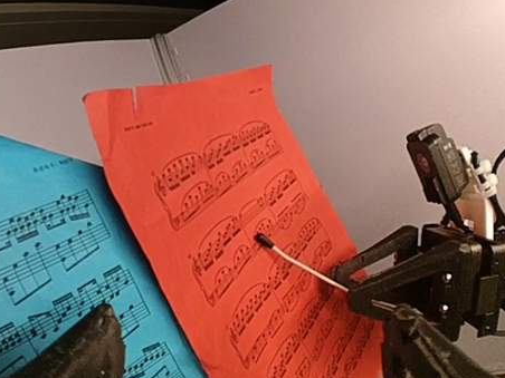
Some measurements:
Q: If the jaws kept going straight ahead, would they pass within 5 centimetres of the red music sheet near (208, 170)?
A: yes
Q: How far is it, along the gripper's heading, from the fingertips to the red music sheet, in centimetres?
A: 13.1
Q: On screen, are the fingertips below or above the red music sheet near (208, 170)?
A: below
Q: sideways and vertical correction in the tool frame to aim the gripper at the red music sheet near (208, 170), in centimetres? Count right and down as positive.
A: -2.7, 2.5
